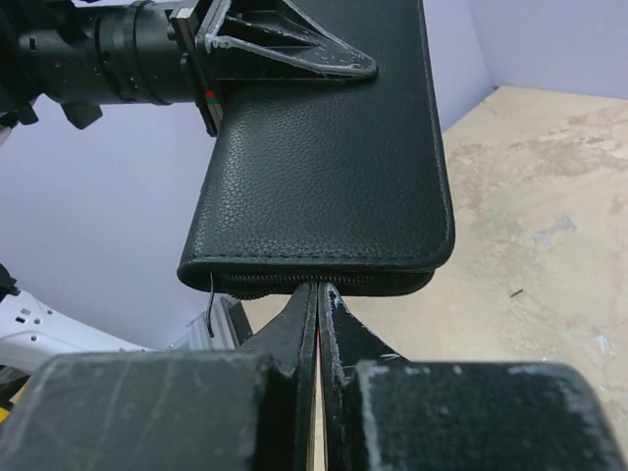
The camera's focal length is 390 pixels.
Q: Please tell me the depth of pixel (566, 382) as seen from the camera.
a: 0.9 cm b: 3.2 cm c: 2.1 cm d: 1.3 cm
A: b
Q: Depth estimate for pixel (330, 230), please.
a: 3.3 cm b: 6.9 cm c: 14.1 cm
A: c
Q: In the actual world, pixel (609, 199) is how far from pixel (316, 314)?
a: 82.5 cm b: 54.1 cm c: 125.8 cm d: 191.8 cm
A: b
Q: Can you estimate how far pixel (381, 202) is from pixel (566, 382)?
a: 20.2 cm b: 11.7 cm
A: b
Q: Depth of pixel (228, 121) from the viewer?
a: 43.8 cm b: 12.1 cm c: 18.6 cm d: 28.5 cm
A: c
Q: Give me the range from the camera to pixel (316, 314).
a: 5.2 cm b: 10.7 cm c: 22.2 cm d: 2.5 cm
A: b
